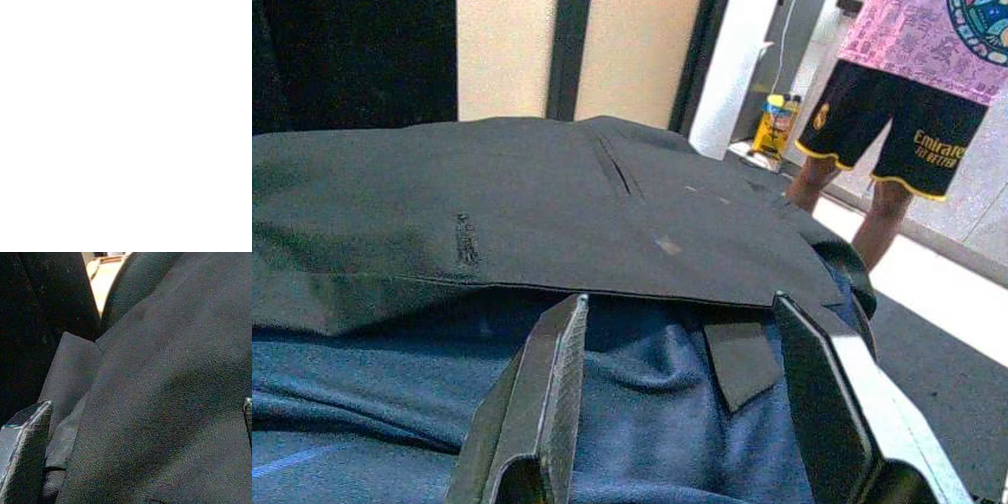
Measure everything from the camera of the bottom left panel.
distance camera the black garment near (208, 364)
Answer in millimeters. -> Approximately 114 mm
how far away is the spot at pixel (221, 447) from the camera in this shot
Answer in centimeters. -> Approximately 11.1 cm
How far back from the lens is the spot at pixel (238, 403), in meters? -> Approximately 0.118 m
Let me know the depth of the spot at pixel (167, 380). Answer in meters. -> Approximately 0.111 m
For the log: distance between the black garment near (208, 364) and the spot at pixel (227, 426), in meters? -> Approximately 0.022 m
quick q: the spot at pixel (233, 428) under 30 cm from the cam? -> Yes
